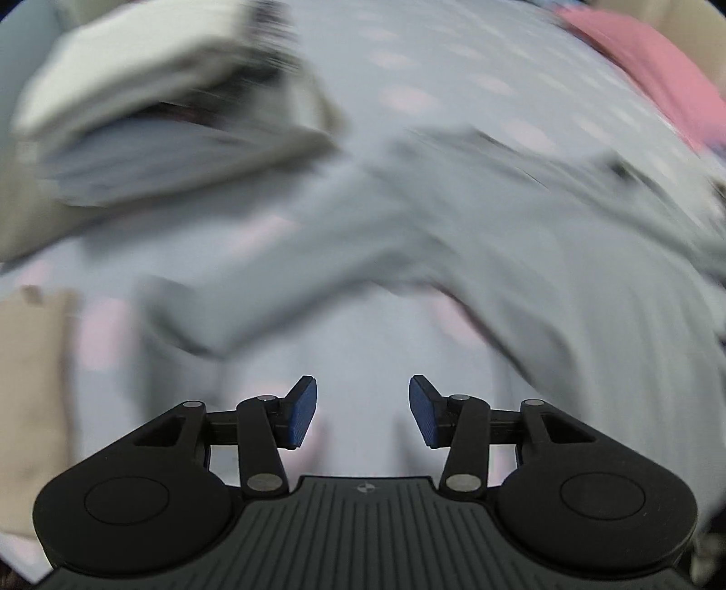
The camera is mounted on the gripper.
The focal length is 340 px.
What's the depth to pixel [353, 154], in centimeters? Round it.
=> Approximately 33 centimeters.
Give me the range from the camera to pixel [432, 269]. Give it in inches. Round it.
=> It's about 11 inches away.
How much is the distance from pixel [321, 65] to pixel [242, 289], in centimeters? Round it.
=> Straight line: 40 centimeters.
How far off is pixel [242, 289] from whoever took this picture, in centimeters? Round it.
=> Approximately 26 centimeters.
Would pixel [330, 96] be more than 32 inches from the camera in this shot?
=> no
